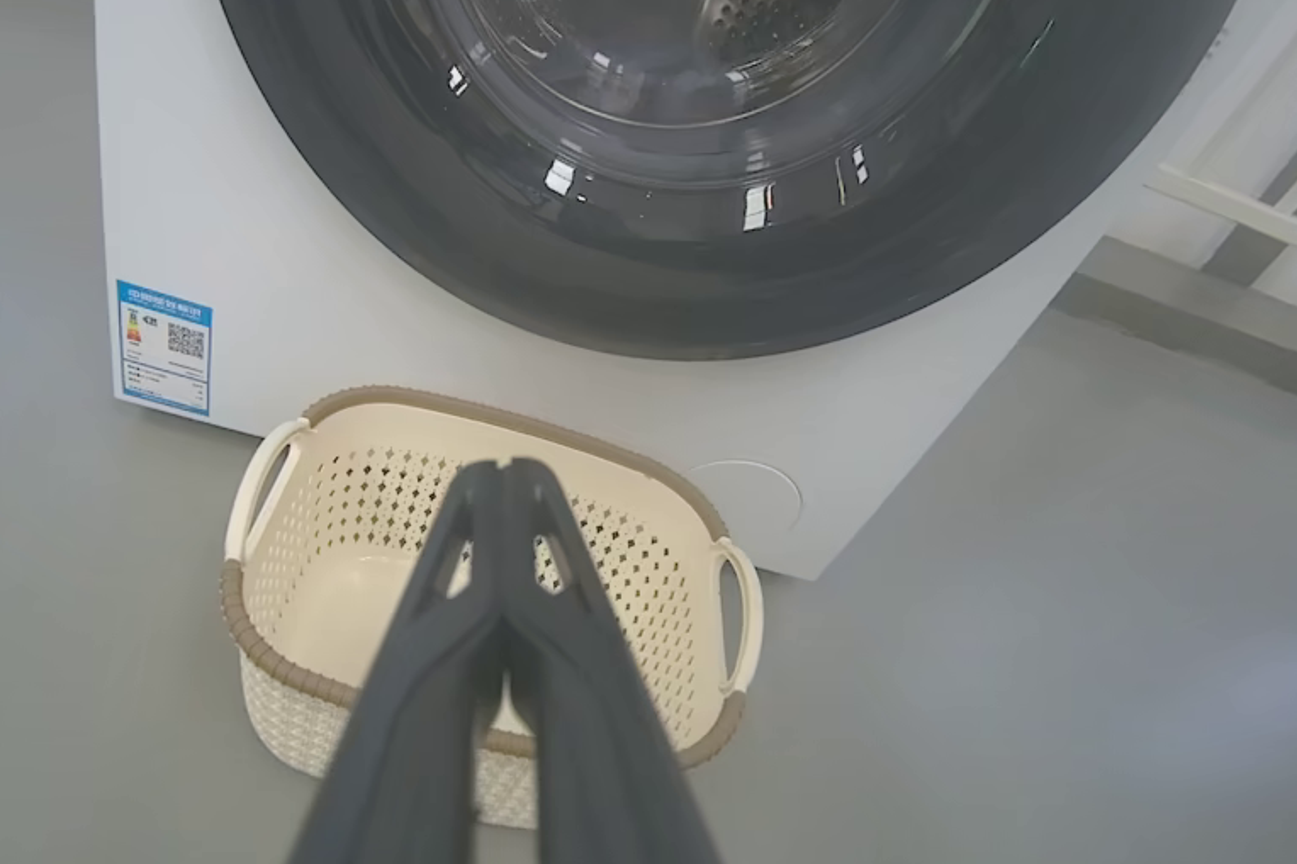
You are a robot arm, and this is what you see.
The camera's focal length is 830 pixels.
Question: With 12 o'clock as straight ahead, which is closer to the direction of the basket at (x=365, y=459) for a viewer in front of the camera looking back at it: 3 o'clock or 9 o'clock?
Options: 9 o'clock | 3 o'clock
Answer: 3 o'clock

Question: If this image were split down the middle into two tiles, which tile would lack the basket at (x=365, y=459), right or left?
Options: left | right
Answer: right

